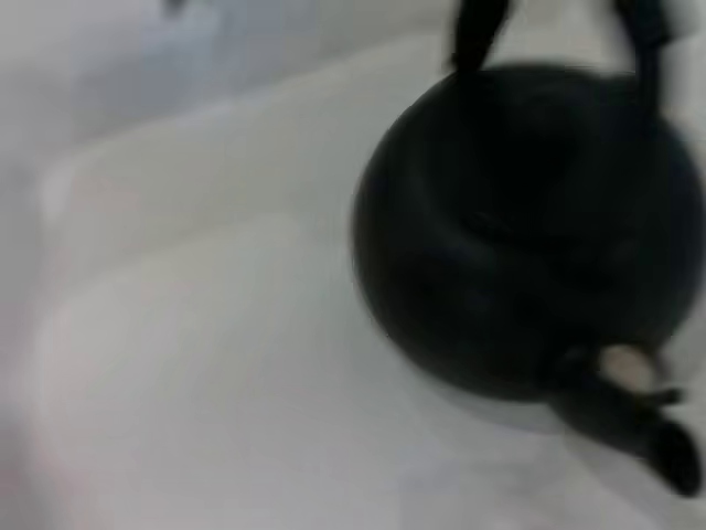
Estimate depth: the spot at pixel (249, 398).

27.0 cm.

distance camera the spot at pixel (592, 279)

19.8 cm.

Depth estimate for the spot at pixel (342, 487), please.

25.1 cm.

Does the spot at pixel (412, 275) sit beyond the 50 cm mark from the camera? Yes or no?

No.

